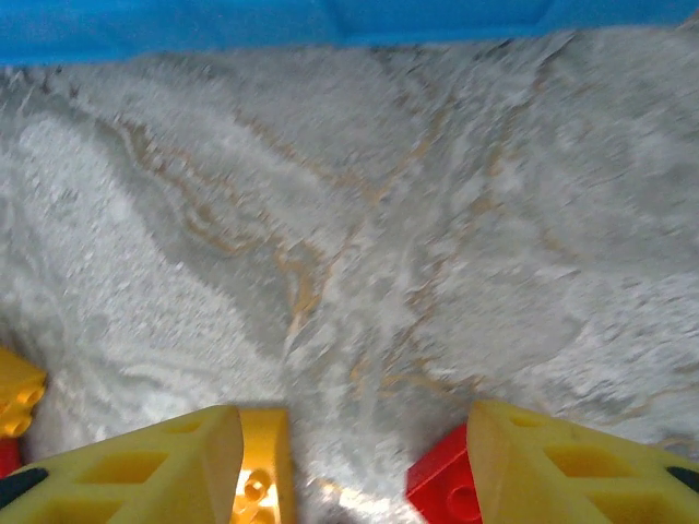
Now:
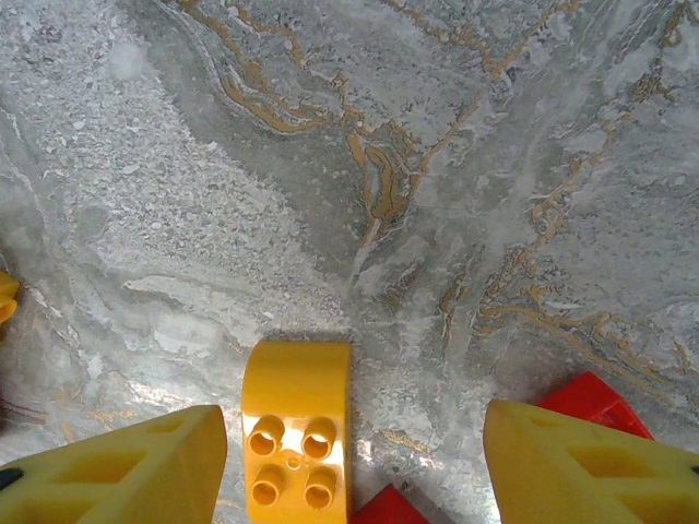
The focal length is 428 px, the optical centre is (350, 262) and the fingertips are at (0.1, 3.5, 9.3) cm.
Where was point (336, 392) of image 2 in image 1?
[269, 447]
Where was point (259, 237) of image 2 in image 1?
[215, 331]
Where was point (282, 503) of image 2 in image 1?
out of view
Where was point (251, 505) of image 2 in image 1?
out of view
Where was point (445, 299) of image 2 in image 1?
[353, 371]
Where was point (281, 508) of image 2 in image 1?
out of view
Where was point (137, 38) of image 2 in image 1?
[126, 195]
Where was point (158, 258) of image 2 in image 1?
[144, 350]
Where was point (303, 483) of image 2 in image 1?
[247, 523]
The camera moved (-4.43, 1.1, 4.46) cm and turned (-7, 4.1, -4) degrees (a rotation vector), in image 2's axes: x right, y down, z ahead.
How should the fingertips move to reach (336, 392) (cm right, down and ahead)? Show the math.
Match in image 1: (269, 447)
Lens distortion: small
With the camera's turn undone = (269, 447) rotated by (7, -4.1, 4) degrees = (230, 383)
Shift in x = 230 - 336 = -106 px
Pixels from centre = 230 - 350 = -120 px
Depth = (focal length * move right - pixels from centre * move ahead) / shift = (428 * (-4.43) - (-120) * 4.46) / (-106) = (-1896.04 - (-535.2)) / (-106) = -1360.84 / (-106) = 12.8 cm
Right of the camera = (x - centre x) * depth / focal length = (336 - 350) * 12.8 / 428 = -0.4 cm
Down from the camera = (y - centre y) * depth / focal length = (392 - 262) * 12.8 / 428 = 3.9 cm
From the fingertips = (right, down, depth) - fingertips = (-0.4, 3.9, 12.8) - (0.1, 3.5, 9.3) = (-0.5, 0.4, 3.5) cm
If I closed now, would that point be between the fingertips? no
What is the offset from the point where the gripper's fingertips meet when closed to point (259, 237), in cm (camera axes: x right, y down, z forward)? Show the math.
Match in image 1: (215, 331)
Lens distortion: small
With the camera's turn undone = (215, 331) rotated by (7, -4.1, 4) degrees = (179, 268)
Shift in x = 179 - 259 = -80 px
Pixels from centre = 179 - 350 = -171 px
Depth = (focal length * move right - pixels from centre * move ahead) / shift = (428 * (-4.43) - (-171) * 4.46) / (-80) = (-1896.04 - (-762.66)) / (-80) = -1133.38 / (-80) = 14.2 cm
Right of the camera = (x - centre x) * depth / focal length = (259 - 350) * 14.2 / 428 = -3.0 cm
Down from the camera = (y - centre y) * depth / focal length = (237 - 262) * 14.2 / 428 = -0.8 cm
From the fingertips = (right, down, depth) - fingertips = (-3.0, -0.8, 14.2) - (0.1, 3.5, 9.3) = (-3.1, -4.3, 4.9) cm
If I closed now, would that point be between the fingertips? no
